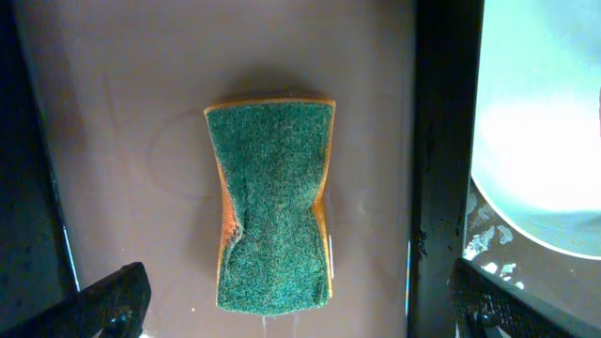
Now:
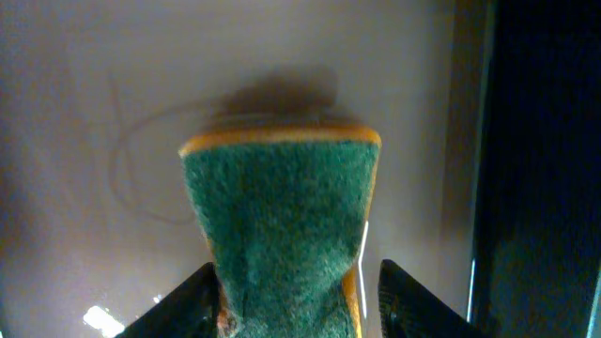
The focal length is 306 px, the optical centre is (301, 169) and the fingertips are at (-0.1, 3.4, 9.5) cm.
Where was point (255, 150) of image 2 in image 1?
[253, 108]
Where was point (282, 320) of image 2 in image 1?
[270, 224]
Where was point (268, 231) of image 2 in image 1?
[261, 162]
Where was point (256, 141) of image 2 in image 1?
[253, 103]
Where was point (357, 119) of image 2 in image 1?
[320, 94]
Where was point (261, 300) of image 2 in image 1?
[256, 213]
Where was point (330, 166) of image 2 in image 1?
[300, 117]
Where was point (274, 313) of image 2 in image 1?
[265, 220]
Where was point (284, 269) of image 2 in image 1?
[271, 187]
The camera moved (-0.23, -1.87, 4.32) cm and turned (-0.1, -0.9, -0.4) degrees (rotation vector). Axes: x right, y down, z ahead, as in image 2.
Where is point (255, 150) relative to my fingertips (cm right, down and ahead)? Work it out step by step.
Same point in image 1: (253, 108)
Lens distortion: small
Corrected for the turn = (253, 108) rotated by (0.1, 0.9, 0.4) degrees = (258, 107)
Shift in y = 107 - 150 = -43 px
Pixels from centre = 107 - 169 = -62 px
Depth = (focal length · move down - pixels from centre · move ahead) / shift = (306 · (-1.87) - (-62) · 4.32) / (-43) = (-572.22 - (-267.84)) / (-43) = -304.38 / (-43) = 7.1 cm
Right of the camera = (x - centre x) · depth / focal length = (255 - 301) · 7.1 / 306 = -1.1 cm
Down from the camera = (y - centre y) · depth / focal length = (150 - 169) · 7.1 / 306 = -0.4 cm
Offset = (right, down, depth) - fingertips = (-1.1, -0.4, 7.1) - (-0.1, 3.4, 9.5) = (-1.0, -3.8, -2.4) cm
Would the fingertips close on that exact spot? no
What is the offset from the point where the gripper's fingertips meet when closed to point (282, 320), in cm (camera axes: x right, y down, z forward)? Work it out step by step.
Same point in image 1: (270, 224)
Lens distortion: small
Corrected for the turn = (270, 224) rotated by (0.1, 0.9, 0.4) degrees = (274, 223)
Shift in y = 223 - 320 = -97 px
Pixels from centre = 223 - 169 = 54 px
Depth = (focal length · move down - pixels from centre · move ahead) / shift = (306 · (-1.87) - 54 · 4.32) / (-97) = (-572.22 - 233.28) / (-97) = -805.5 / (-97) = 8.3 cm
Right of the camera = (x - centre x) · depth / focal length = (282 - 301) · 8.3 / 306 = -0.5 cm
Down from the camera = (y - centre y) · depth / focal length = (320 - 169) · 8.3 / 306 = 4.1 cm
Offset = (right, down, depth) - fingertips = (-0.5, 4.1, 8.3) - (-0.1, 3.4, 9.5) = (-0.4, 0.7, -1.2) cm
Would the fingertips close on that exact spot? yes
